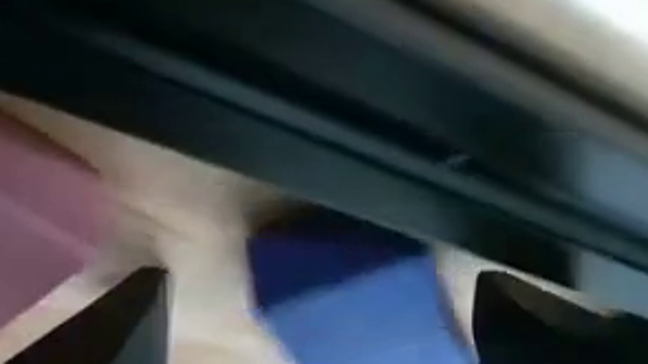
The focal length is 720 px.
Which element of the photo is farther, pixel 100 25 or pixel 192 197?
pixel 192 197

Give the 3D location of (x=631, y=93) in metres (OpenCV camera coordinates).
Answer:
(0.037, -0.011, 0.088)

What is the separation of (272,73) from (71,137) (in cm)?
3.3

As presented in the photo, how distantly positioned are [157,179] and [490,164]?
0.140 ft

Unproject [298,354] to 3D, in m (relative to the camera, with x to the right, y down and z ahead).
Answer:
(-0.004, 0.023, 0.098)

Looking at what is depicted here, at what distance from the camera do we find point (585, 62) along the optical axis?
8.4cm

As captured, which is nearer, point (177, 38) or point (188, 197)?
point (177, 38)

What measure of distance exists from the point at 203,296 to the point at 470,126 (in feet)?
0.184

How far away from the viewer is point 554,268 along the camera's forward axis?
3.54 inches

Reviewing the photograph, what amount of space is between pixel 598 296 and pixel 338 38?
54 mm

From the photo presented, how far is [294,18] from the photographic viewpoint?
62 millimetres

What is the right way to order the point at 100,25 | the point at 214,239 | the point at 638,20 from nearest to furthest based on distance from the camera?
the point at 100,25
the point at 638,20
the point at 214,239

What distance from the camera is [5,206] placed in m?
0.077

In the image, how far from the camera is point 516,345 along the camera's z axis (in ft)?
0.307

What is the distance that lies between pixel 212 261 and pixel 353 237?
0.025 metres

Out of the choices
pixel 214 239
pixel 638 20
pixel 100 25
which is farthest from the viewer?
pixel 214 239

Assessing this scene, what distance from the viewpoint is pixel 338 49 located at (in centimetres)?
6.5

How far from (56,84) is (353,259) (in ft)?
0.147

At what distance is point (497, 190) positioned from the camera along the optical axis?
0.082m

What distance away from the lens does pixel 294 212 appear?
100 mm

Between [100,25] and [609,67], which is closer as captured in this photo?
[100,25]

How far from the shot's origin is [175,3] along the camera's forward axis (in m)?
0.059

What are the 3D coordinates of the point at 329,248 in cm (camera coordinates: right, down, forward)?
(0.1, 0.9, 9.4)
